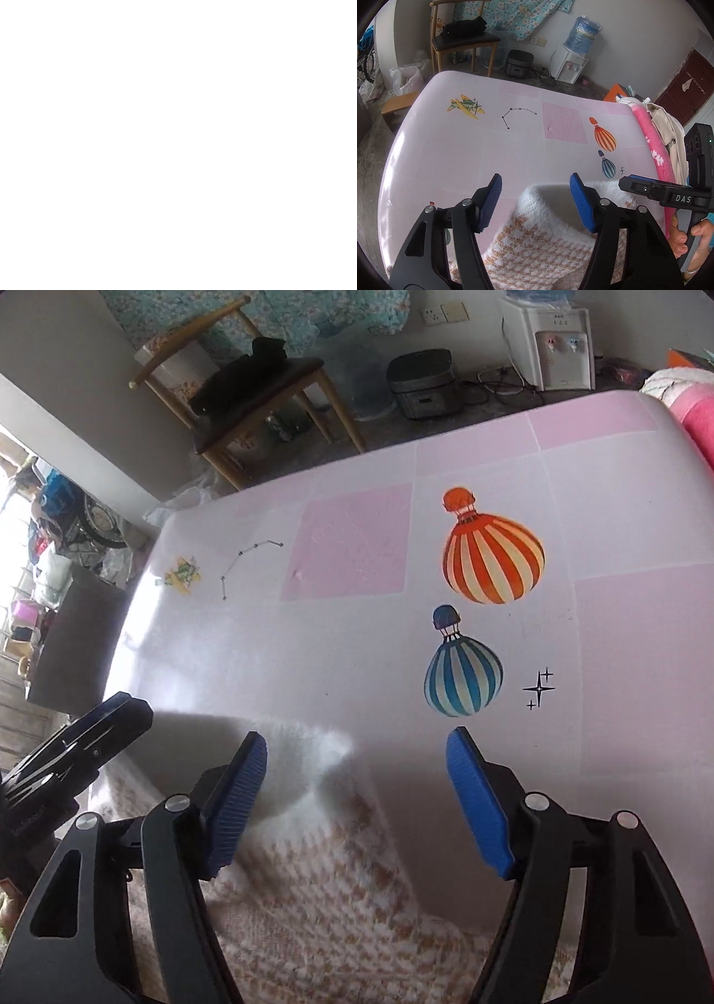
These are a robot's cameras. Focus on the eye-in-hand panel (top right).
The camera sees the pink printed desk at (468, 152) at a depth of 177 mm.
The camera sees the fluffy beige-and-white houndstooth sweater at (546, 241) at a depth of 94 mm.
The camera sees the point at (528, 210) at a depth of 89 mm.
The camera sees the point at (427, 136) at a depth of 162 mm.
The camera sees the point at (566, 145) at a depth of 243 mm.
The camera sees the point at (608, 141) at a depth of 286 mm.
